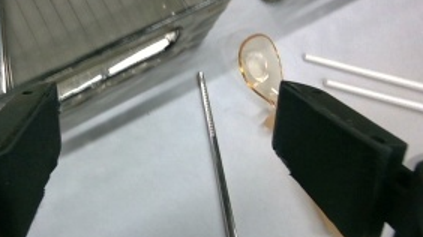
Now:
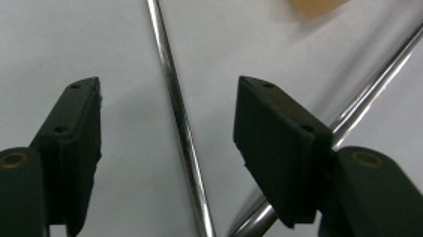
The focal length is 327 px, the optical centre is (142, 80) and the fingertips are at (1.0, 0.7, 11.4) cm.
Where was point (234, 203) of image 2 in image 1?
out of view
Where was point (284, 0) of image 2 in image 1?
[318, 219]
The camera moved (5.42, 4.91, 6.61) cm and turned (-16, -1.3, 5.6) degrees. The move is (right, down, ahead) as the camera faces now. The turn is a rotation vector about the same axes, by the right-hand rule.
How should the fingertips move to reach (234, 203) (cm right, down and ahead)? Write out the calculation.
Same point in image 1: out of view, so can't triangulate
Estimated depth: about 13.8 cm
Right of the camera = (x - centre x) * depth / focal length = (234 - 142) * 13.8 / 327 = 3.9 cm
Down from the camera = (y - centre y) * depth / focal length = (203 - 80) * 13.8 / 327 = 5.2 cm
Offset = (right, down, depth) - fingertips = (3.9, 5.2, 13.8) - (1.0, 0.7, 11.4) = (2.9, 4.5, 2.4) cm
Between the fingers? no
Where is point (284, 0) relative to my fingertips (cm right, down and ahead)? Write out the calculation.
Same point in image 1: (318, 219)
Lens distortion: small
Corrected for the turn = (318, 219) rotated by (16, 1.3, -5.6) degrees = (323, 105)
Shift in y = 105 - 0 = 105 px
Pixels from centre = 105 - 80 = 25 px
Depth = (focal length * move down - pixels from centre * move ahead) / shift = (327 * 4.91 - 25 * 6.61) / 105 = (1605.57 - 165.25) / 105 = 1440.32 / 105 = 13.7 cm
Right of the camera = (x - centre x) * depth / focal length = (284 - 142) * 13.7 / 327 = 5.9 cm
Down from the camera = (y - centre y) * depth / focal length = (0 - 80) * 13.7 / 327 = -3.4 cm
Offset = (right, down, depth) - fingertips = (5.9, -3.4, 13.7) - (1.0, 0.7, 11.4) = (4.9, -4.1, 2.3) cm
Between the fingers? no
